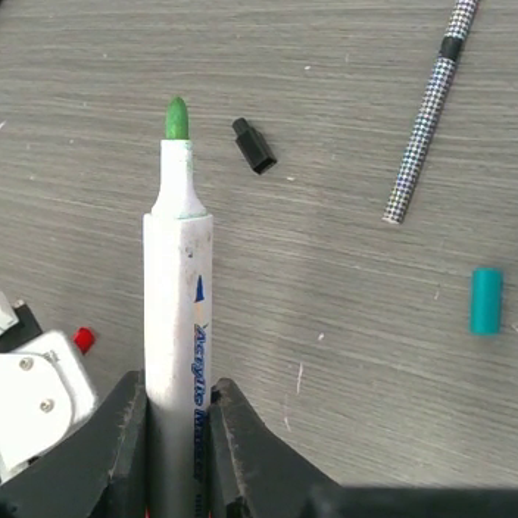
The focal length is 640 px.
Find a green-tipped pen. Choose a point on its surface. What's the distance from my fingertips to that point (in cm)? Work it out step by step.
Where the fingertips would meet: at (176, 388), depth ~ 14.9 cm
Green-tipped pen: at (177, 275), depth ~ 11.5 cm
Ahead = object depth - fingertip depth = 11.5 - 14.9 = -3.4 cm
Right of the fingertips ~ 0.1 cm
Down from the fingertips ~ -2.4 cm
Distance = sqrt(ahead**2 + right**2 + down**2) = sqrt((-3.4)**2 + 0.1**2 + (-2.4)**2) = 4.2 cm
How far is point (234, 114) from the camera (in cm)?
38.3
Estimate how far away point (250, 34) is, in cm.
38.1
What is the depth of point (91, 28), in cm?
44.9
